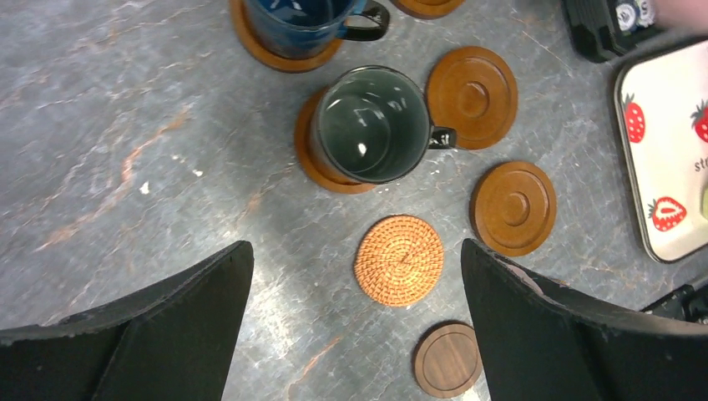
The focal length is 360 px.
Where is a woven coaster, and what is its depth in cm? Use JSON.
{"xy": [402, 254], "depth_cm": 38.4}
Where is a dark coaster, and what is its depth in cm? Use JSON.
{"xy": [472, 92], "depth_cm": 39.0}
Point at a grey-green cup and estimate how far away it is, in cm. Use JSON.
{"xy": [375, 133], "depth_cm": 35.9}
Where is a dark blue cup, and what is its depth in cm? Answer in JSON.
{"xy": [290, 38], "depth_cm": 27.4}
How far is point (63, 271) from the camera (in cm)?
31.4
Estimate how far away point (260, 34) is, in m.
0.302
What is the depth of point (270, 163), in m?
0.350
